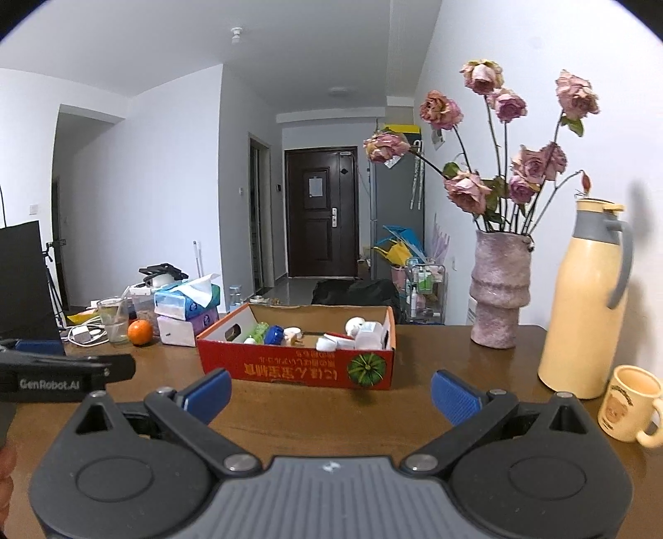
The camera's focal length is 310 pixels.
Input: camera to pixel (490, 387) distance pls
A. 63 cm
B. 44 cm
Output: B
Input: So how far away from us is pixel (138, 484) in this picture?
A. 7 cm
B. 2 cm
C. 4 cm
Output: C
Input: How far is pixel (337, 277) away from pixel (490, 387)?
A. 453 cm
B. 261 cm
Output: A
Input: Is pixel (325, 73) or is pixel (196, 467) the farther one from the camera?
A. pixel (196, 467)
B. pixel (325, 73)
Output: B
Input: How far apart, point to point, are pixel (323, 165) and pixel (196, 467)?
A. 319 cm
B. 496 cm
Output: B
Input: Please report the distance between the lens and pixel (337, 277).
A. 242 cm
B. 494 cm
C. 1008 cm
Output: B
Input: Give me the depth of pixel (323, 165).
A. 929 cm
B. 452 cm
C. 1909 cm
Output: B
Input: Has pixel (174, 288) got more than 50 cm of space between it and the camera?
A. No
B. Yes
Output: B
